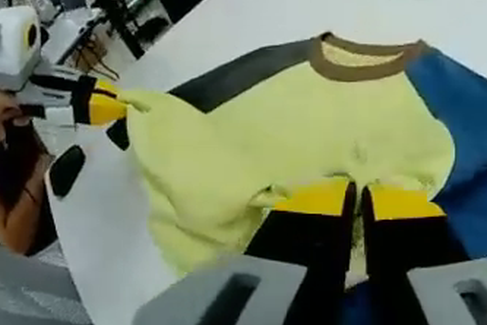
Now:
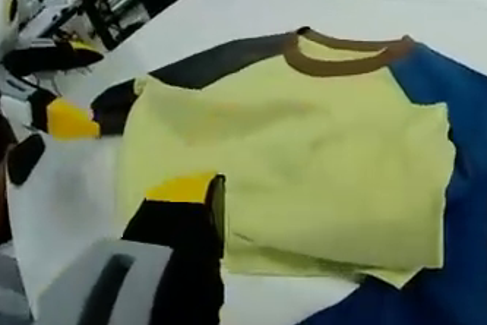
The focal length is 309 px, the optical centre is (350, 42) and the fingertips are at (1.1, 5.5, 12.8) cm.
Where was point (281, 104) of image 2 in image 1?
[312, 110]
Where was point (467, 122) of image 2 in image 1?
[474, 123]
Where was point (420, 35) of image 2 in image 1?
[432, 39]
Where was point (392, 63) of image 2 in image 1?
[409, 68]
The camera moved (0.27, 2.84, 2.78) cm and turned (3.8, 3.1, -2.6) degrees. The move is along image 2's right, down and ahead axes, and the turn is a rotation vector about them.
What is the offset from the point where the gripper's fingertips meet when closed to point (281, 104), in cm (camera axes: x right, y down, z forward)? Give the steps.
Match in image 1: (312, 110)
Lens distortion: small
With the camera's turn undone = (312, 110) rotated by (-3.8, -3.1, 2.6) degrees = (290, 130)
Parallax in y = 130 - 104 = 26 px
Pixels from centre = 130 - 42 = 88 px
Depth = (focal length · move down - pixels from centre · move ahead) / parallax = (309 · 2.84 - 88 · 2.78) / 26 = (877.56 - 244.64) / 26 = 632.92 / 26 = 24.3 cm
Right of the camera ≈ -5.6 cm
Down from the camera ≈ 5.0 cm
From the fingertips = (right, down, depth) - fingertips = (-5.6, 5.0, 24.3) - (1.1, 5.5, 12.8) = (-6.7, -0.5, 11.5) cm
Between the fingers? no
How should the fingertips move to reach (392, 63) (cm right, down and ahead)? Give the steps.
Match in image 1: (409, 68)
Lens distortion: small
With the camera's turn undone = (409, 68) rotated by (-3.8, -3.1, 2.6) degrees = (391, 91)
Parallax in y = 91 - 63 = 28 px
Pixels from centre = 91 - 42 = 49 px
Depth = (focal length · move down - pixels from centre · move ahead) / parallax = (309 · 2.84 - 49 · 2.78) / 28 = (877.56 - 136.22) / 28 = 741.34 / 28 = 26.5 cm
Right of the camera = (x - centre x) · depth / focal length = (392 - 350) · 26.5 / 309 = 3.6 cm
Down from the camera = (y - centre y) · depth / focal length = (63 - 42) · 26.5 / 309 = 1.8 cm
From the fingertips = (right, down, depth) - fingertips = (3.6, 1.8, 26.5) - (1.1, 5.5, 12.8) = (2.5, -3.7, 13.7) cm
Between the fingers? no
